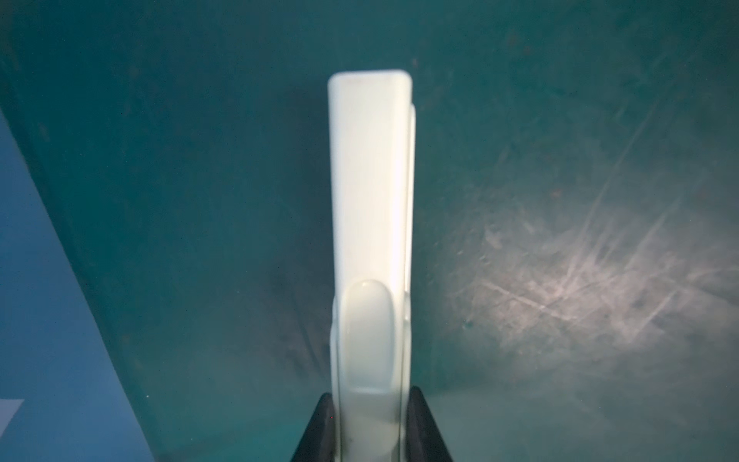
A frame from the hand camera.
Prompt: Can you tell if the surface at (295, 285) is more than 0.2 metres away from the camera?
A) Yes
B) No
Response: B

Prompt: How far away does the surface at (545, 245) sit from the point where this was shot?
A) 0.05 metres
B) 0.10 metres
Response: B

Prompt: Please report the distance between the lens and the surface at (605, 392).
A) 0.15 metres
B) 0.10 metres
Response: B

Prompt: Let me know the depth of the surface at (154, 365).
A) 0.14 metres
B) 0.07 metres
C) 0.10 metres
Response: A

Prompt: Estimate the distance between the camera and the surface at (405, 340).
A) 0.12 metres
B) 0.08 metres
Response: B

Prompt: How much distance lies between the surface at (154, 365) and the surface at (667, 27), point to point?
A) 0.57 metres
B) 0.85 metres
C) 0.25 metres
D) 0.38 metres
Response: C

Prompt: How far is the surface at (174, 195) from where the picture was taken?
A) 0.12 metres
B) 0.08 metres
Response: A

